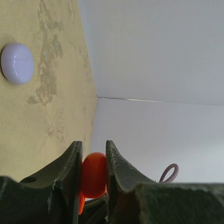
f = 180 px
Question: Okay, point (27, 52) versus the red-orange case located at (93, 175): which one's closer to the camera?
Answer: The red-orange case located at (93, 175)

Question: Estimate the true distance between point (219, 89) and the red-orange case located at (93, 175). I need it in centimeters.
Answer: 86.5 cm

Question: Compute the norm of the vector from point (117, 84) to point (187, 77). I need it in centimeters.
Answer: 30.2 cm

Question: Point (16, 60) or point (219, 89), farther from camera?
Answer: Point (219, 89)

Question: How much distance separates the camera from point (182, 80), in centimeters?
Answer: 79.0 cm

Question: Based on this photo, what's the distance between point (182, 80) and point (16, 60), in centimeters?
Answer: 72.2 cm

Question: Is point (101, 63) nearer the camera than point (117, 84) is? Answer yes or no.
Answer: Yes

